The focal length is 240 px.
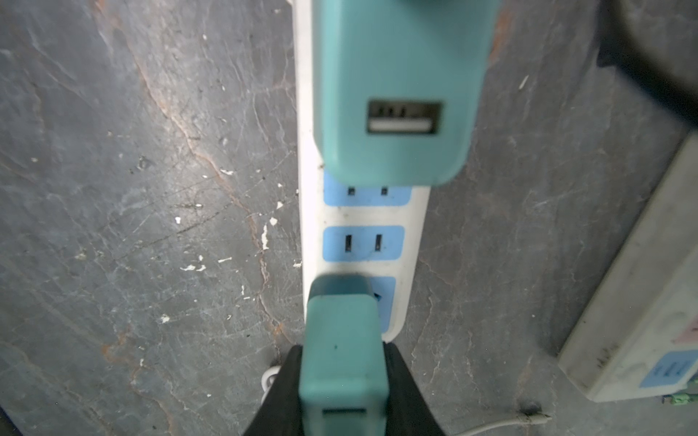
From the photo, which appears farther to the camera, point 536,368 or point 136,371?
point 536,368

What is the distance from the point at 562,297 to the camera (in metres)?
0.17

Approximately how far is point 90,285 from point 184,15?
5.26 inches

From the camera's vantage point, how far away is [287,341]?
160 millimetres

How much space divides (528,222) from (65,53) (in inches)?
8.82

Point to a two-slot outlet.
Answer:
(362, 243)

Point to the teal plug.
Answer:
[340, 328]

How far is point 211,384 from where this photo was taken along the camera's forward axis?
0.556 feet

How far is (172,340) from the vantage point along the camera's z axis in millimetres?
150

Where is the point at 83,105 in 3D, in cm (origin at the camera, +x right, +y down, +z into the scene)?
(-10.2, -4.1, 9.6)

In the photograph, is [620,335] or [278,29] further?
[620,335]

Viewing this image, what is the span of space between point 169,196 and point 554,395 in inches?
13.33

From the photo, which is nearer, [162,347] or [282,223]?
[282,223]

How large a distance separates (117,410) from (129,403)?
0.01 meters

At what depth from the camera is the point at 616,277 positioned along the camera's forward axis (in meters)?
0.16

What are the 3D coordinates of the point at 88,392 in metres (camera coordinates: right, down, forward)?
(-0.167, 0.109, 0.160)

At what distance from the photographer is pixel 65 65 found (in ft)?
0.30

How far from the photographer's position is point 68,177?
106 mm

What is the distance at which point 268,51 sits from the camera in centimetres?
9.5
